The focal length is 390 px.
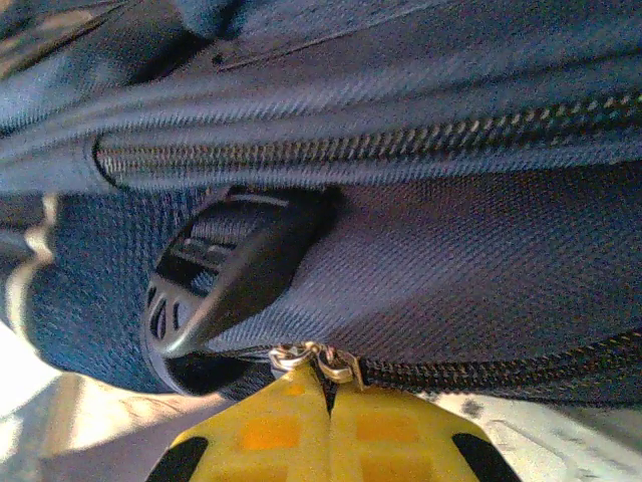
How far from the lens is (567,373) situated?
0.257 ft

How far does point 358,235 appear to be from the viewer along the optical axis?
9.0cm

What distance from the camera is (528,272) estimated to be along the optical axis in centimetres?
7.4

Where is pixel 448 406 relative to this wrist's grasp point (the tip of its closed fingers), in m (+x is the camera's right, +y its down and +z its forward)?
(0.041, 0.021, 0.039)

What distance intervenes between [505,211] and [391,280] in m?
0.027

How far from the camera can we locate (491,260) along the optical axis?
0.076 m

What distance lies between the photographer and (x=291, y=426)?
0.217 feet

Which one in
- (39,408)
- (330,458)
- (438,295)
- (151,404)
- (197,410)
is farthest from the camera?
(39,408)

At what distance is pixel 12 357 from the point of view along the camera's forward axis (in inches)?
14.42

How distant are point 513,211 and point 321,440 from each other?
2.23 inches

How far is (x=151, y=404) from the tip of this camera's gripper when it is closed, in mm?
179

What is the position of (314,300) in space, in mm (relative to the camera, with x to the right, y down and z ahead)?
(-2, 14, 89)

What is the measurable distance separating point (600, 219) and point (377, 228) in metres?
0.043

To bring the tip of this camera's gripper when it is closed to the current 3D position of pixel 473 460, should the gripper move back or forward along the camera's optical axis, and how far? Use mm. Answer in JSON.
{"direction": "back", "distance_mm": 38}

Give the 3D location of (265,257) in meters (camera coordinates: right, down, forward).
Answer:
(-0.013, 0.004, 0.086)

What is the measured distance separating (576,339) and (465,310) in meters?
0.022

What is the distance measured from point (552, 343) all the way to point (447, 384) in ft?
0.073

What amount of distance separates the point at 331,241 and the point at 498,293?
3.7 cm

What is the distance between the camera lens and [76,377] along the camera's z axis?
10.92 inches

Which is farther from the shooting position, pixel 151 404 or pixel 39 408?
pixel 39 408

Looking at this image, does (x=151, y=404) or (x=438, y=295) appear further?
(x=151, y=404)

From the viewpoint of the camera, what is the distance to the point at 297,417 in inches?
2.71

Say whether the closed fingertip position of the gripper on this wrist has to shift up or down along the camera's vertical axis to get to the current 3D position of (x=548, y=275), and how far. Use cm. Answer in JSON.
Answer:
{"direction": "up", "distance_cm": 2.9}

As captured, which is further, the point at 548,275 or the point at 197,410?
the point at 197,410

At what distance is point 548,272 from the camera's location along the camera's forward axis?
73 millimetres

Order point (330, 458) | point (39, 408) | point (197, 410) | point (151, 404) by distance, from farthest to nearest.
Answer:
point (39, 408), point (151, 404), point (197, 410), point (330, 458)

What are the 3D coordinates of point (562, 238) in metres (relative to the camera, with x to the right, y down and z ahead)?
(0.045, 0.000, 0.074)
